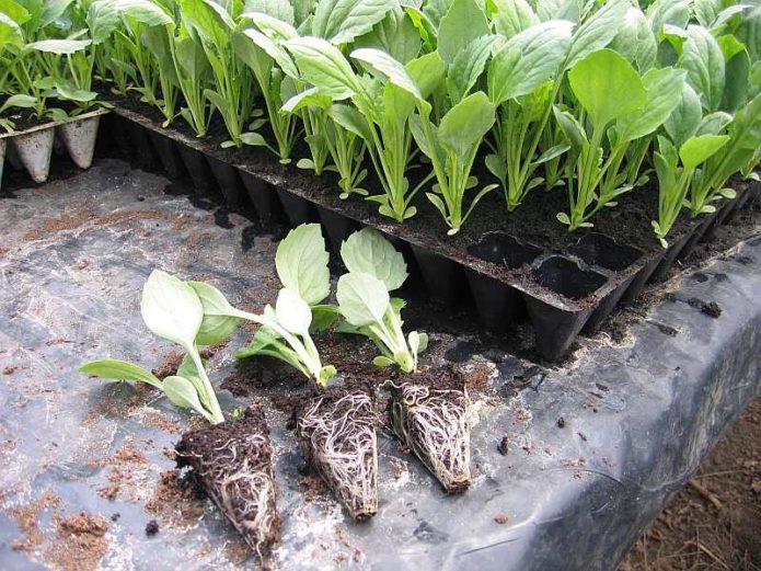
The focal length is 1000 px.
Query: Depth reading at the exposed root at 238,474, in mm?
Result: 353
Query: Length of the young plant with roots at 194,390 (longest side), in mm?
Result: 104
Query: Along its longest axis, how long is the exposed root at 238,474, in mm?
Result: 47
